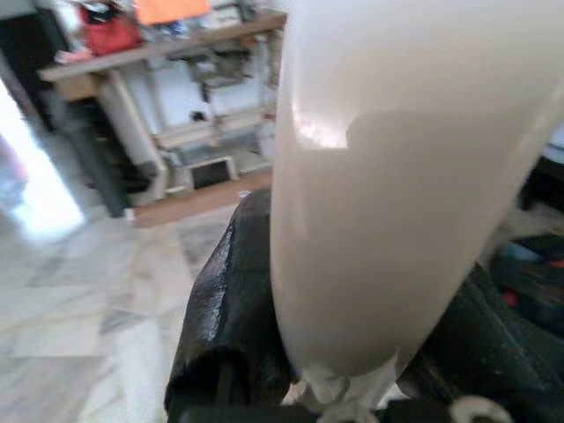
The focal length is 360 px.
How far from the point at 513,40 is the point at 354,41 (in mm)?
21

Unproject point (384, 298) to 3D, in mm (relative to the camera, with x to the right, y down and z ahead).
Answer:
(19, 16, 63)

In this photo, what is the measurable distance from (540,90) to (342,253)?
3.7cm

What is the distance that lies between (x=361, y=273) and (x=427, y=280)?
12 millimetres

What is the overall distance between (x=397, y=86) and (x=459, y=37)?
0.034 feet

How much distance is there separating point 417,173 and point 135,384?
1.102 metres

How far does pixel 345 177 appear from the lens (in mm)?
57

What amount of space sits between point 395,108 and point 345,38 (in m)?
0.014

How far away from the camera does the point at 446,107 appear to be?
0.050 metres

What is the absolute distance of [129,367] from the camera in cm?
100.4

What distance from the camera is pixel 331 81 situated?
0.056m

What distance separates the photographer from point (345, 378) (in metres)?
0.063

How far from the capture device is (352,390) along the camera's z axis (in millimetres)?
65

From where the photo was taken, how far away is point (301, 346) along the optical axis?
61 mm

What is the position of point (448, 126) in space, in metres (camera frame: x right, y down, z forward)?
(0.024, -0.012, 0.051)

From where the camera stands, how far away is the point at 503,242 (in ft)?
2.879

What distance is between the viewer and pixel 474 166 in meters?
0.053

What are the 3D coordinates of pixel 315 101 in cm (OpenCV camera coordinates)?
(0.6, -1.7, 5.8)
